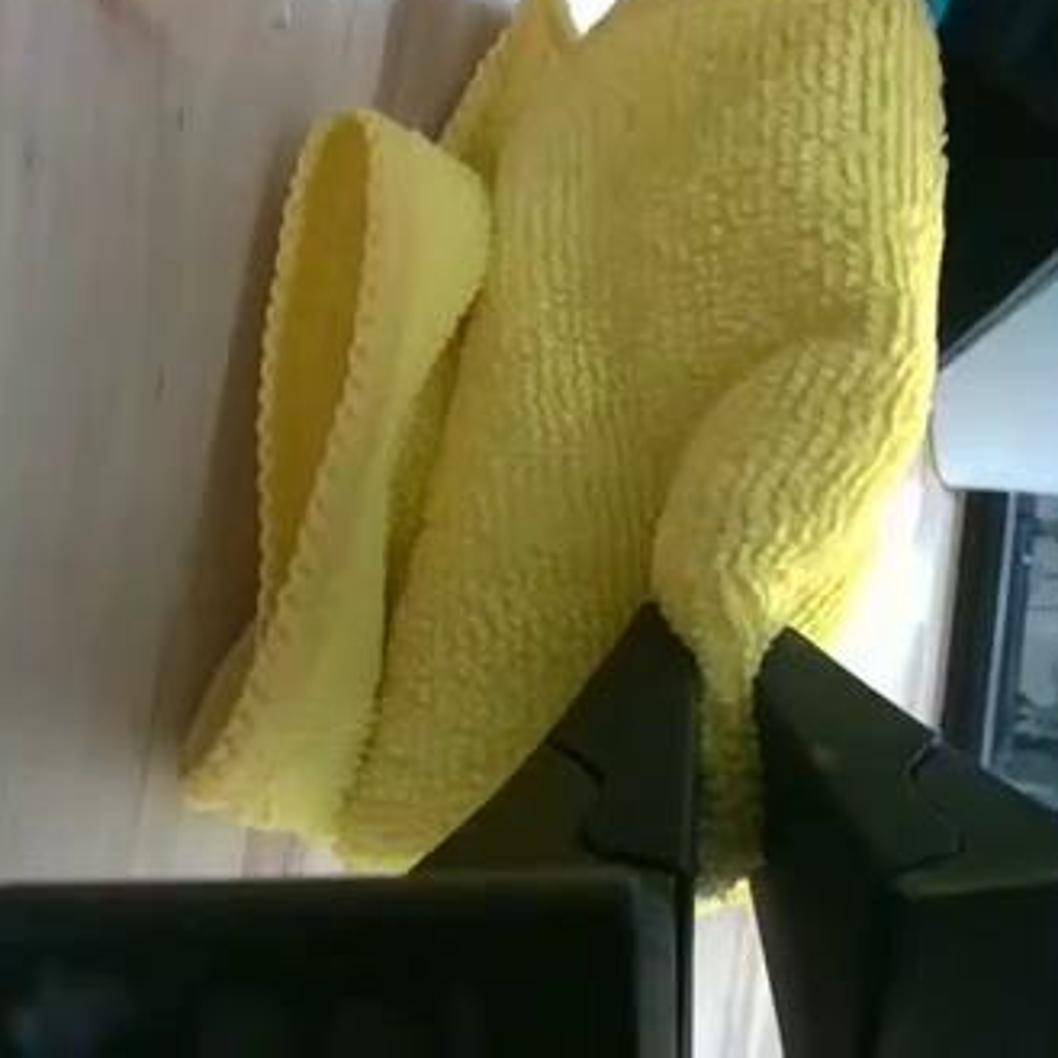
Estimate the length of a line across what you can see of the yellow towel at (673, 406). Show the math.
Actual size ≈ 6.4 cm
Endpoints: (267, 332), (912, 451)
Size in the image = √((912 − 267)² + (451 − 332)²) = 656 px
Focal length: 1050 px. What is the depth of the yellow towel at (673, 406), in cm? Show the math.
Depth = focal length × actual size ÷ size in the image = 1050 × 6.4 ÷ 656 = 10.2 cm
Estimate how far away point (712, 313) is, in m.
0.108
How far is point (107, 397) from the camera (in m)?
0.094
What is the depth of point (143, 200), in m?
0.095
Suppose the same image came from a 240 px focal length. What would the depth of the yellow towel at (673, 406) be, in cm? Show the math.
Depth = focal length × actual size ÷ size in the image = 240 × 6.4 ÷ 656 = 2.3 cm
